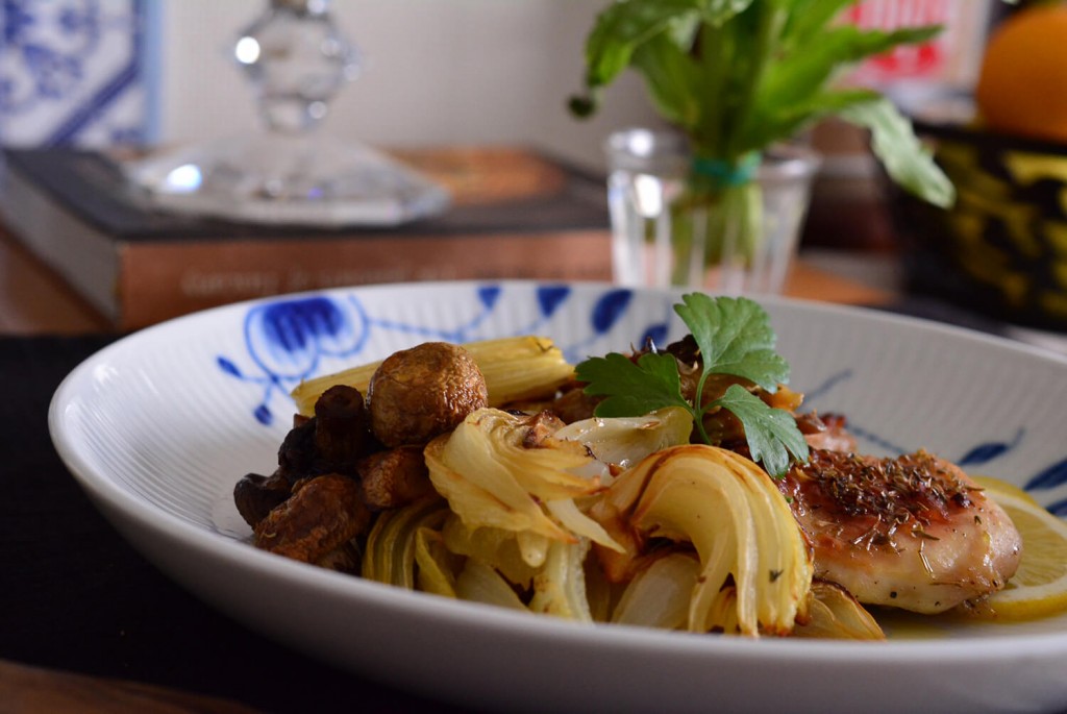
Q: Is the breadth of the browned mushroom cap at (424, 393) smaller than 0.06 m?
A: Yes.
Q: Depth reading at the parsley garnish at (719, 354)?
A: 0.465 m.
